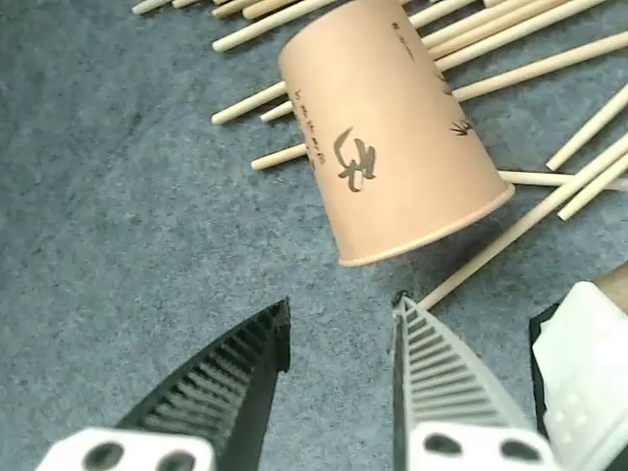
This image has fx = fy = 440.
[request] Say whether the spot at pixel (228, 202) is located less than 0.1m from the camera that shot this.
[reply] No.
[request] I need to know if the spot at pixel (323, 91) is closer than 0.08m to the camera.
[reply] No.
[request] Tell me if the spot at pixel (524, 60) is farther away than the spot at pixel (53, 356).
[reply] No.
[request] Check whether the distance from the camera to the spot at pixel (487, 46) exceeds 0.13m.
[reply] Yes.
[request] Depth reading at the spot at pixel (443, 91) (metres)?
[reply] The spot at pixel (443, 91) lies at roughly 0.159m from the camera.
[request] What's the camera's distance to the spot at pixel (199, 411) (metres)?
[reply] The picture puts the spot at pixel (199, 411) at a depth of 0.086m.
